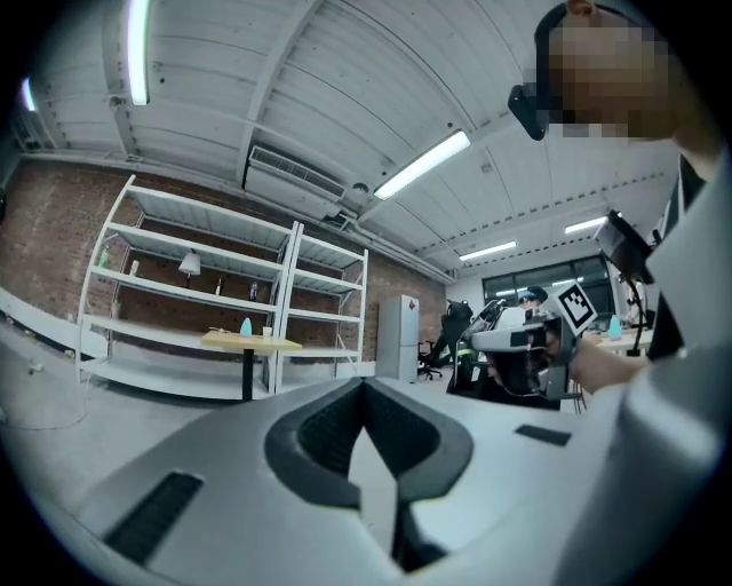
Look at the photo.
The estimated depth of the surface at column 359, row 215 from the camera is 2.75 m.
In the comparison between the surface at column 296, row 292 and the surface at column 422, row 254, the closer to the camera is the surface at column 296, row 292.
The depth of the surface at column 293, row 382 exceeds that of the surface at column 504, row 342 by 1.67 m.
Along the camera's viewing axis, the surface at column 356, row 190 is 1.95 m out.
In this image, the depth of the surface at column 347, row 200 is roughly 2.62 m.
